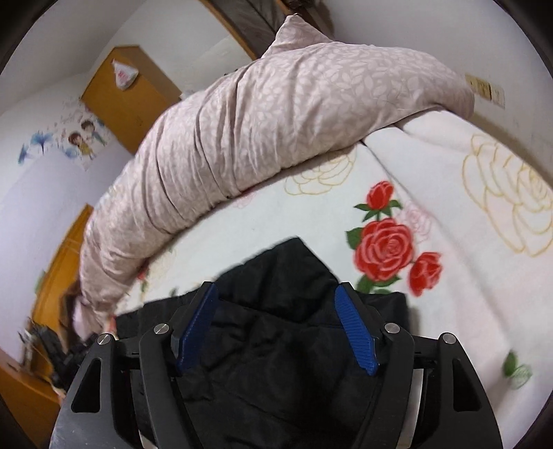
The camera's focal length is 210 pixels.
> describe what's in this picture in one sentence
A gripper with blue-padded fingers is over a black puffy garment on a bed with a rose-print white sheet and a bunched-up pinkish duvet.
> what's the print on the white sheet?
It has red roses with green leaves, plus pale yellow flower outlines.
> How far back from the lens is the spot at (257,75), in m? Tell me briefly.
About 0.414 m from the camera.
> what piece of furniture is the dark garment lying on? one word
Bed
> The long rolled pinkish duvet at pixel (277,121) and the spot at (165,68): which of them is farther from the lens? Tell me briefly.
The spot at (165,68).
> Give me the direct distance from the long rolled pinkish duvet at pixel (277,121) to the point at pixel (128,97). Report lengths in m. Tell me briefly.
Looks like 2.324 m.
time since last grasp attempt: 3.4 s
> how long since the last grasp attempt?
3.4 s
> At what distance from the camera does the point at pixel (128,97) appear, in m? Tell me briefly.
Roughly 1.539 m from the viewpoint.
